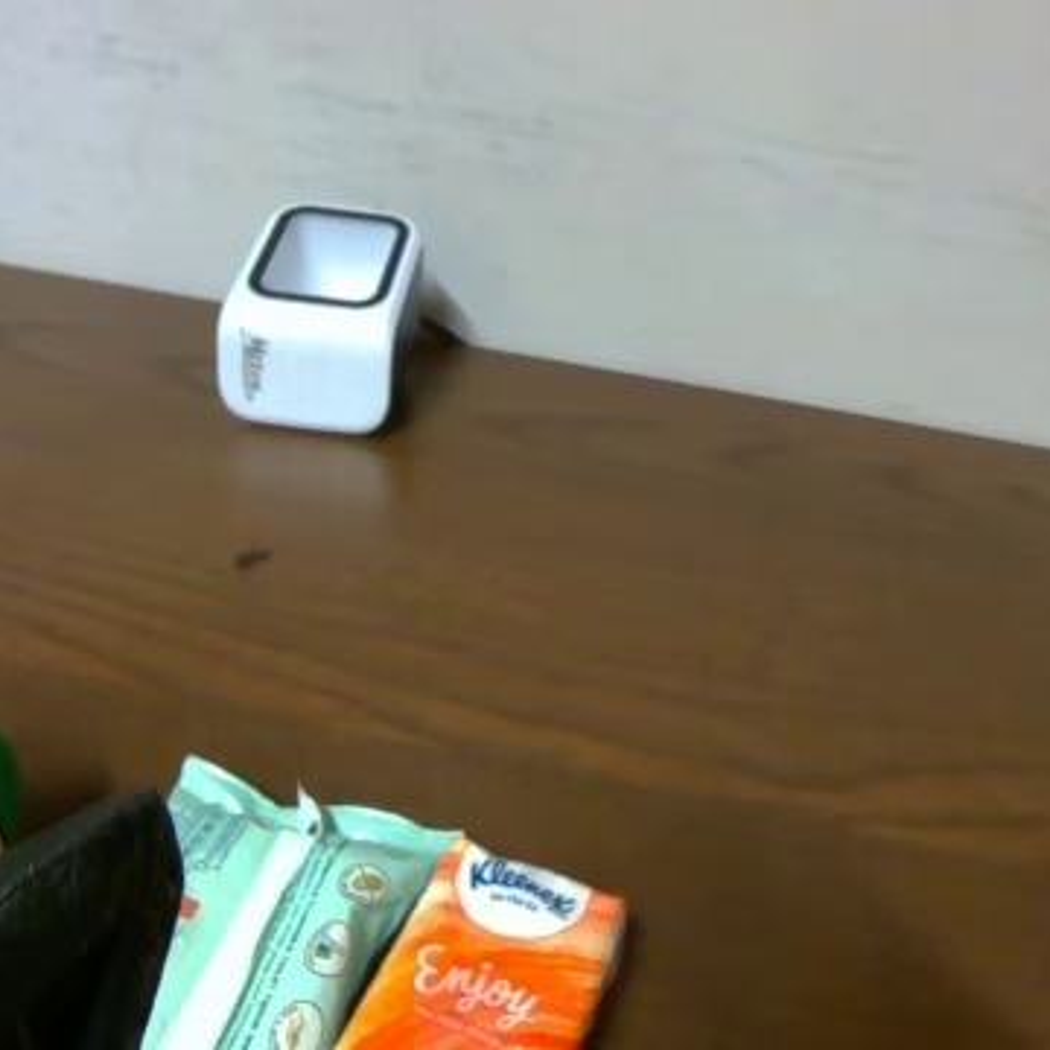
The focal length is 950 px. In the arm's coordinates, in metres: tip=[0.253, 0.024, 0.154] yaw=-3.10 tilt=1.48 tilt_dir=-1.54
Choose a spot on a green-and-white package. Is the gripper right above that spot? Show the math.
Green-and-white package: at (307, 873)
Spot straight below the gripper: below the picture
Offset right in the picture ~ -0.070 m
Offset up in the picture ~ 0.096 m
Picture right, in the arm's axes = (cos(yaw), sin(yaw)) = (cos(-3.10), sin(-3.10)) = (-0.999, -0.042)
Picture up, in the arm's axes = (-sin(yaw), cos(yaw)) = (0.042, -0.999)
Move = offset right * picture right + offset up * picture up = -0.070 * (-0.999, -0.042) + 0.096 * (0.042, -0.999) = (0.074, -0.093) m
Target = tip + move = (0.253, 0.024) + (0.074, -0.093) = (0.327, -0.069) m
Length of the move = sqrt(0.074**2 + (-0.093)**2) = 0.119 m
Lined up (within 0.02 m)? 0.119 >= 0.02, so no
